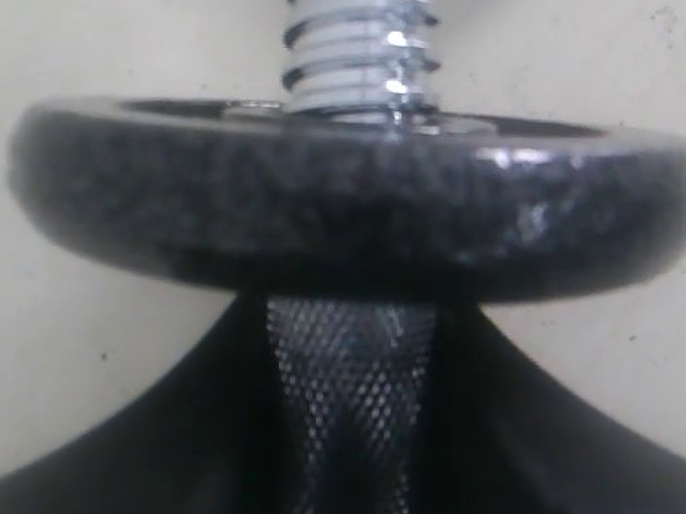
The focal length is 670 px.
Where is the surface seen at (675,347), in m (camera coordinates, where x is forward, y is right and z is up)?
(0.142, 0.068, -0.018)

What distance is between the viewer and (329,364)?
86 millimetres

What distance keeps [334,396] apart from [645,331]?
8.4 cm

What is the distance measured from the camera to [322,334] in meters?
0.09

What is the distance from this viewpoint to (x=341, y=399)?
0.09 metres

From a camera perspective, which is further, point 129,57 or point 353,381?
point 129,57

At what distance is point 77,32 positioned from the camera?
142mm

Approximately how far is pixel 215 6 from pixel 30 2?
1.56 inches

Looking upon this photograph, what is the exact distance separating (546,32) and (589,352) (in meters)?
0.07

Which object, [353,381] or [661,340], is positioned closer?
[353,381]

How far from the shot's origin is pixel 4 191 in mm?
143

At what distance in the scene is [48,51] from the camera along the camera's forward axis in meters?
0.14

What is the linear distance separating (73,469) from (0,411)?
0.09m

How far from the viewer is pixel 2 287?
5.64 inches

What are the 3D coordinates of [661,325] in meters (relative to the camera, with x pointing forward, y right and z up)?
(0.142, 0.065, -0.014)

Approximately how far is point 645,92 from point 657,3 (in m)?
0.02

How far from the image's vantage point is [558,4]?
0.14 m

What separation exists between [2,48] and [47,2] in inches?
0.55

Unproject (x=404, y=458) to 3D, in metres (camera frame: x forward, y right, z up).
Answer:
(0.090, 0.008, -0.026)

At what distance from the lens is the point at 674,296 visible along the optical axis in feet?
0.47

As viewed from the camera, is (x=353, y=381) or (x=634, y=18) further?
(x=634, y=18)
